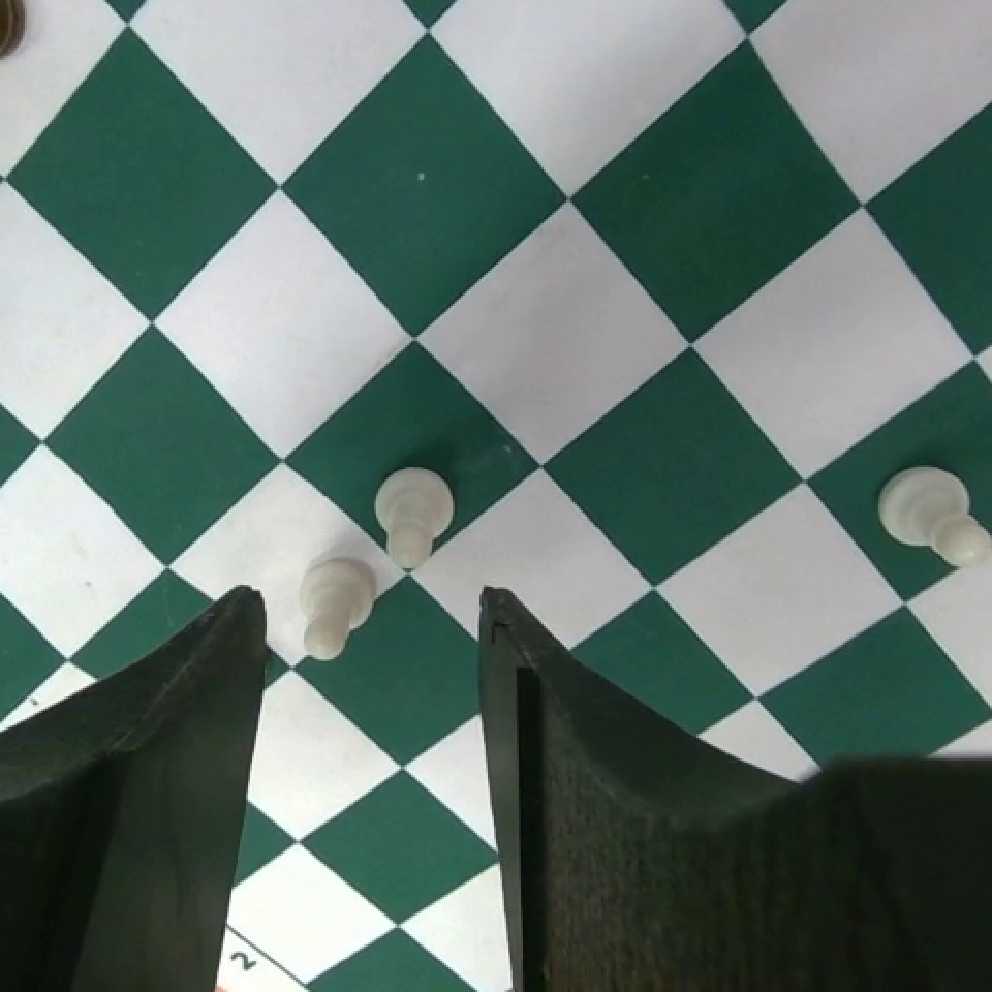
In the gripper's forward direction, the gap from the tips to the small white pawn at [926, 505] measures 2.6 cm.
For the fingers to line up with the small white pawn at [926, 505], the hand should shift 10.5 cm to the right.
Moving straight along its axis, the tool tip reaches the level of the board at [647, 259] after 5.5 cm.
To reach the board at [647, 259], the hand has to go right.
